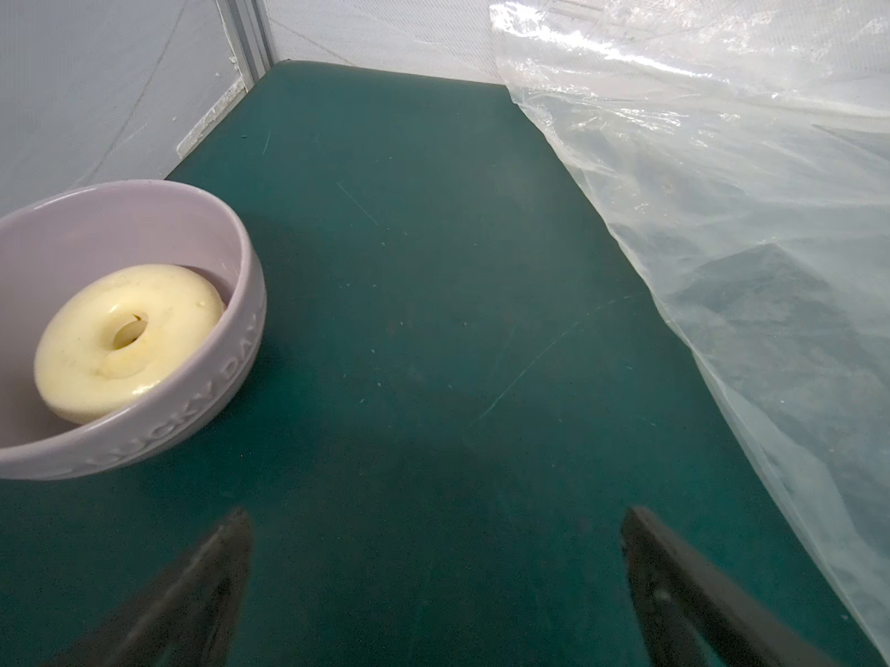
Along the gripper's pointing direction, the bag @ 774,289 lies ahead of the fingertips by 138 millimeters.
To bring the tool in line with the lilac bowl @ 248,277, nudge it left.
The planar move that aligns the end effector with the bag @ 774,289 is 194 millimeters to the right and 8 millimeters up.
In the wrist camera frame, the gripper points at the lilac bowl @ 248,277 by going up.
